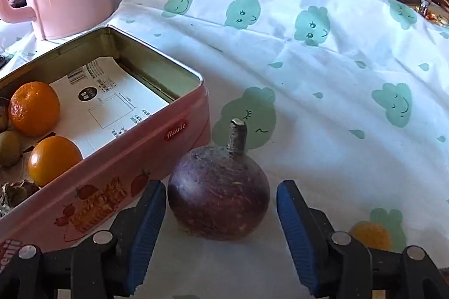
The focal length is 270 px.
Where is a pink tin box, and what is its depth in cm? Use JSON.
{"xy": [95, 200], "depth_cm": 12.6}
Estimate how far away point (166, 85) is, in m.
0.208
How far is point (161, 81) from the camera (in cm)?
20.9
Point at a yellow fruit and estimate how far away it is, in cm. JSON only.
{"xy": [372, 237], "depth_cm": 11.0}
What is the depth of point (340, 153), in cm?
17.3
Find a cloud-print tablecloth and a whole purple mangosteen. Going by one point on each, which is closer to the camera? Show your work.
Cloud-print tablecloth: pixel (346, 61), depth ≈ 26.1 cm
Whole purple mangosteen: pixel (218, 196), depth ≈ 10.9 cm
Comparison: 10.9 < 26.1
Answer: whole purple mangosteen
